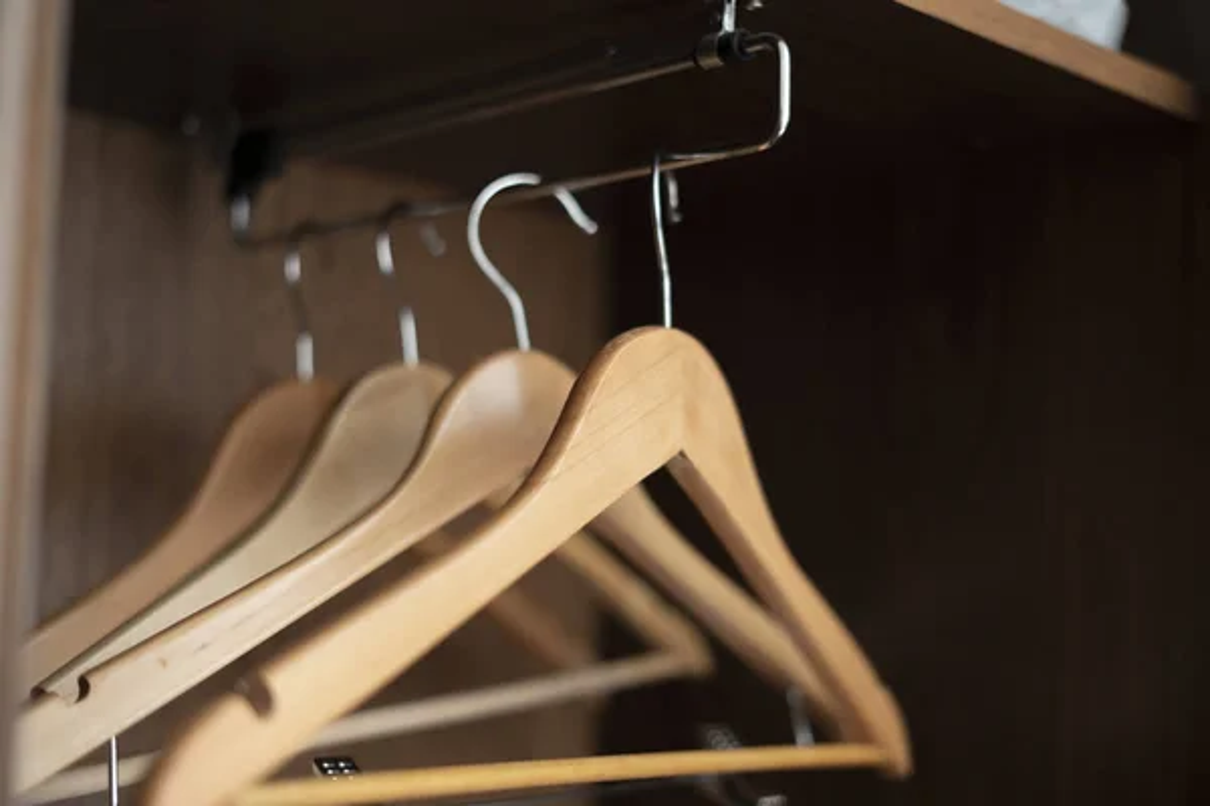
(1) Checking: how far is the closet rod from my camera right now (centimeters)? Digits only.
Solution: 87.9
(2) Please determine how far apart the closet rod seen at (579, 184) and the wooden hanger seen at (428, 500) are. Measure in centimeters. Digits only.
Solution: 14.3
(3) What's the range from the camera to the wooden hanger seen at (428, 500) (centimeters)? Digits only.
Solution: 83.5
